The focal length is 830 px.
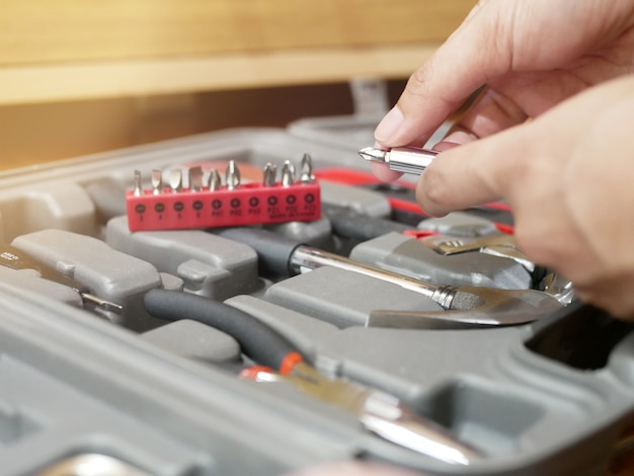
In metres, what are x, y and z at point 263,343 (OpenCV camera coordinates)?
(-0.03, 0.05, 0.41)

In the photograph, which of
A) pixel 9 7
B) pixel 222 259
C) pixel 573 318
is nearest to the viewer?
pixel 573 318

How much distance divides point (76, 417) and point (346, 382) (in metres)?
0.12

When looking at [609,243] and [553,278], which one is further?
[553,278]

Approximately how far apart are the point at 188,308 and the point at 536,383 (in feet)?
0.63

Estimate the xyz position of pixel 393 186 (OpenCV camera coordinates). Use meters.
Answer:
(0.07, -0.04, 0.73)

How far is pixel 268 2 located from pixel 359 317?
2.18 feet

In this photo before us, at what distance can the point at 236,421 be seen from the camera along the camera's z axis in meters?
0.33

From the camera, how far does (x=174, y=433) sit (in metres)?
0.35

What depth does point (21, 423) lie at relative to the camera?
0.37 m

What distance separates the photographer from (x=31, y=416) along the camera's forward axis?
367 mm

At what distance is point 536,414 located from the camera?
0.36 metres

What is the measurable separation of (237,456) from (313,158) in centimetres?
52

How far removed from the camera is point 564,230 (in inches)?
14.7

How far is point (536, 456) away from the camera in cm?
30

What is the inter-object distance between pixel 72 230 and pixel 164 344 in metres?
0.24

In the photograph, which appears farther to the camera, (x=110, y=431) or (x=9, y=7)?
(x=9, y=7)

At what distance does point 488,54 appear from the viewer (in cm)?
55

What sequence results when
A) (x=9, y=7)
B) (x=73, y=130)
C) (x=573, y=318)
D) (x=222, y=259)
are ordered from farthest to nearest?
(x=73, y=130), (x=9, y=7), (x=222, y=259), (x=573, y=318)

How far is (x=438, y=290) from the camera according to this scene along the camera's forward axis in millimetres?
476

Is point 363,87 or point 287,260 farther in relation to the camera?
point 363,87

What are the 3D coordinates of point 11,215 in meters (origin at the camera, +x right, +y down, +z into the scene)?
(-0.23, -0.02, 0.63)

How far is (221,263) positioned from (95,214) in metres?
0.16
